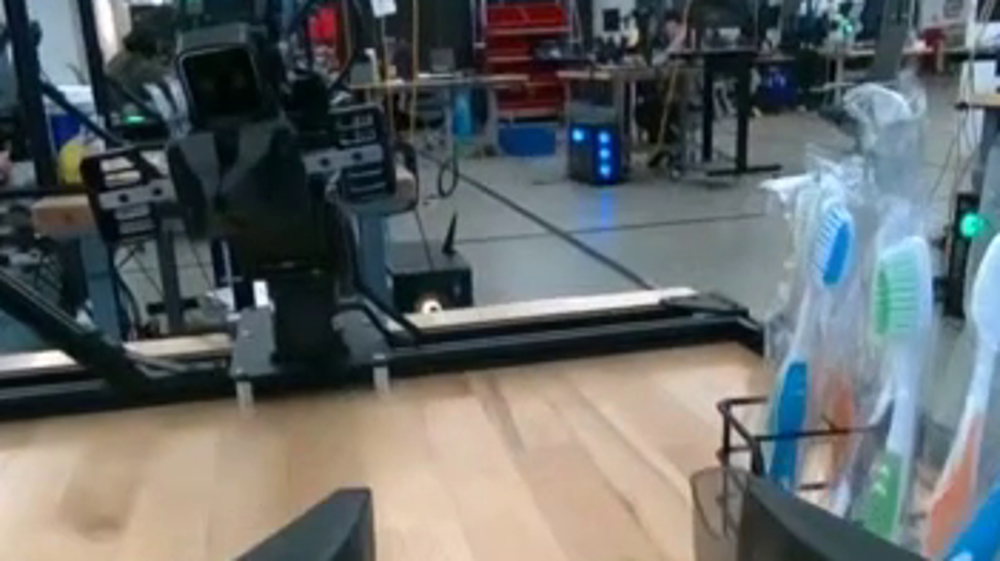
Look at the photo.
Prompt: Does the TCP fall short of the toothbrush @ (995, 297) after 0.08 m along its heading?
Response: Yes

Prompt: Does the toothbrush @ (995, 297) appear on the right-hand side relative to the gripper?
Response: Yes

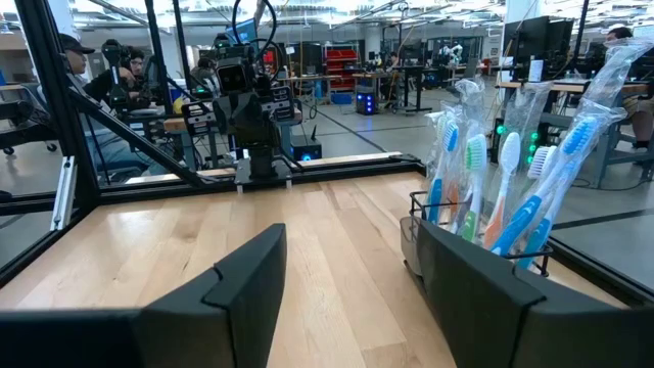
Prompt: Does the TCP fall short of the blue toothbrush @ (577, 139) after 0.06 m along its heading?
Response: Yes

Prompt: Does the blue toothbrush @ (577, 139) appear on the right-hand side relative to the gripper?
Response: Yes

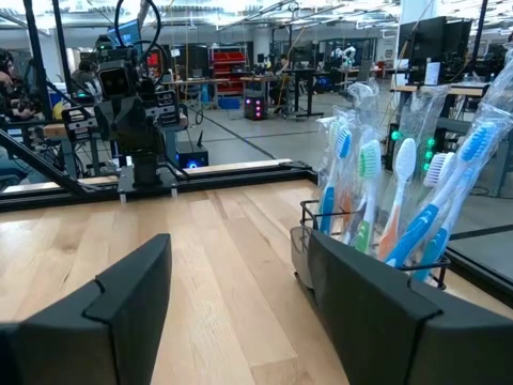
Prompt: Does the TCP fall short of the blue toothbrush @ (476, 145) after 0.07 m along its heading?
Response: Yes

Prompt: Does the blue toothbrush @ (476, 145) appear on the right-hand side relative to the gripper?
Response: Yes

